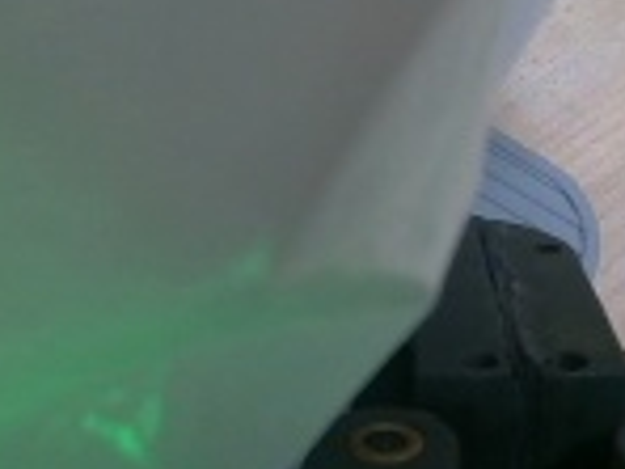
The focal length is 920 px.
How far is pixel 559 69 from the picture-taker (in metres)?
0.138

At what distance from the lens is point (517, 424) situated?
0.251ft

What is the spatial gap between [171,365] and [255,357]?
1.1 cm

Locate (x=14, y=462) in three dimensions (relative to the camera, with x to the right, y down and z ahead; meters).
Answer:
(-0.034, 0.026, 0.109)

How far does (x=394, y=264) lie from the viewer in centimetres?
12.0

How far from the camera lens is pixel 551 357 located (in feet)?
0.256

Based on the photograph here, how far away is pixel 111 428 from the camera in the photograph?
10.9 cm

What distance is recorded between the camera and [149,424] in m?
0.109

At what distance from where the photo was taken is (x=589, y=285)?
0.293ft

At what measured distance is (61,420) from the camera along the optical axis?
0.113 metres

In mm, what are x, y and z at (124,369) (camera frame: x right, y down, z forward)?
(-24, 17, 120)

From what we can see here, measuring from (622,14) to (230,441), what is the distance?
8.9 cm

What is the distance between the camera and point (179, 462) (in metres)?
0.104

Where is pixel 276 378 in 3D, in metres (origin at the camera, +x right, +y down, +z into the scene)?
(-0.004, 0.017, 0.109)
